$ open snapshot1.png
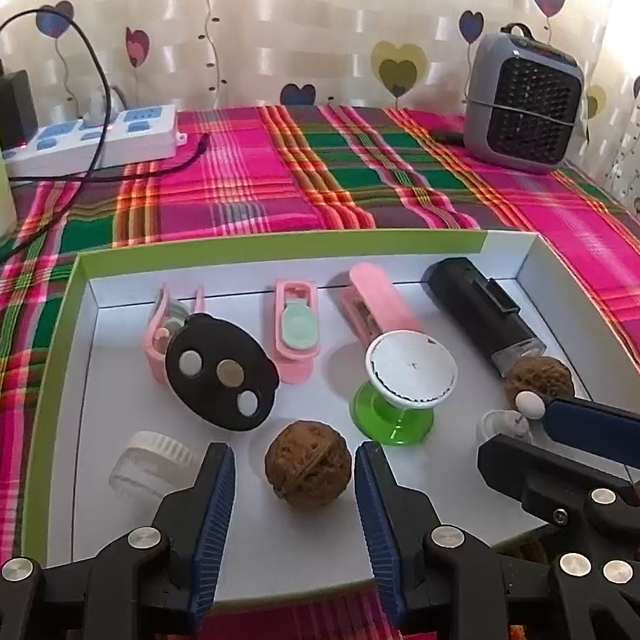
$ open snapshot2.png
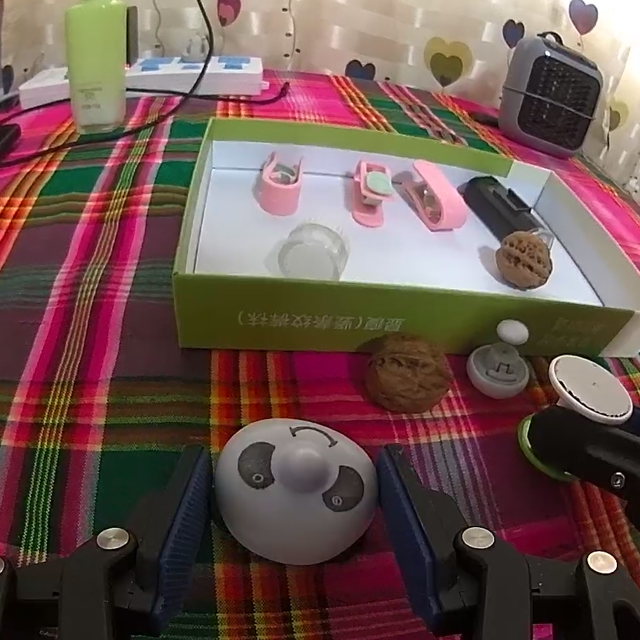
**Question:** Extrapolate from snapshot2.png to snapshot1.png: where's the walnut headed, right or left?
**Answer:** left

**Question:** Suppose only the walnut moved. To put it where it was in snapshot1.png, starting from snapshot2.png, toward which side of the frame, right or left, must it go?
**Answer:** left

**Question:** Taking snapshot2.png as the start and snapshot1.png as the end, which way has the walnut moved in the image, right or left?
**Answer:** left

